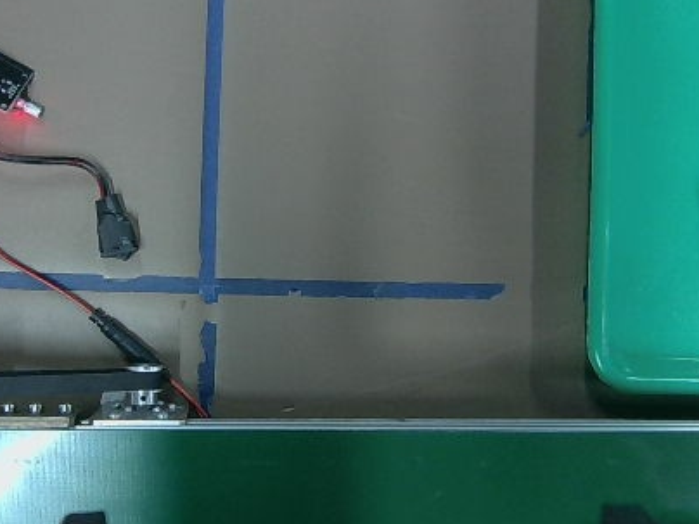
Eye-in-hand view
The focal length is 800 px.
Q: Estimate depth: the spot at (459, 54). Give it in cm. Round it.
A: ~51 centimetres
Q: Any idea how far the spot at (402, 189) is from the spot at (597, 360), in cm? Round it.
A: ~16 centimetres
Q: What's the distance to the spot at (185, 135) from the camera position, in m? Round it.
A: ~0.48 metres
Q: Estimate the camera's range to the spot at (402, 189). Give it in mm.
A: ~505 millimetres
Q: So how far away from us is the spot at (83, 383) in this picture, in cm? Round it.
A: ~42 centimetres
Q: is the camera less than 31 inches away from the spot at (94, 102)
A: yes
